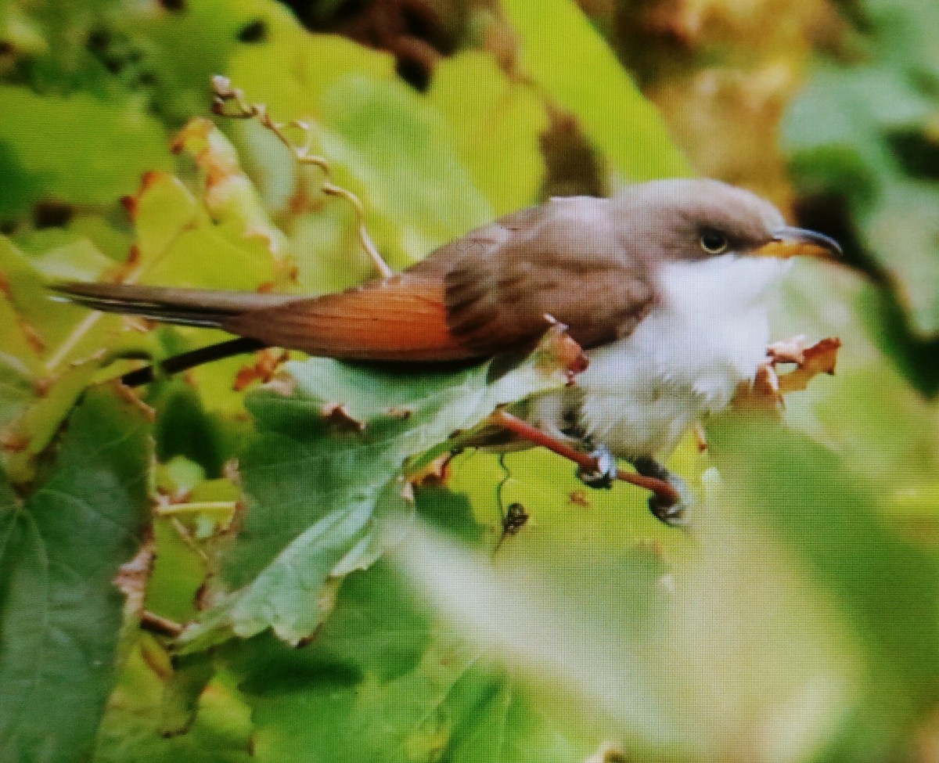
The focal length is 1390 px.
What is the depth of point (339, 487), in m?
0.428
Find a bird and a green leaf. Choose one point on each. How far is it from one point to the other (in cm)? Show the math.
Bird: pixel (532, 275), depth ≈ 45.6 cm
Green leaf: pixel (336, 482), depth ≈ 42.8 cm
Offset across the image ≈ 9.0 cm
Depth offset = 45.6 − 42.8 = 2.8 cm
Distance = √(offset across the image² + depth offset²) = √(9.0² + 2.8²) = 9.4 cm
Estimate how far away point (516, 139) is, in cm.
48.8
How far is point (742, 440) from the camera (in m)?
0.460
